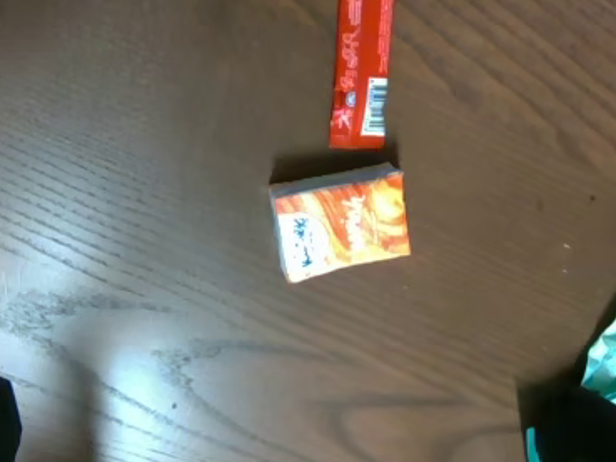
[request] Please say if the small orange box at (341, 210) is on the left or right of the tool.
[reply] right
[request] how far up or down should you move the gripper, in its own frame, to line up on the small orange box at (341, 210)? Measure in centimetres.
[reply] down: 5.4
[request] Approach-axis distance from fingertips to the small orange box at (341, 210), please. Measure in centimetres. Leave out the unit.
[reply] 19.7
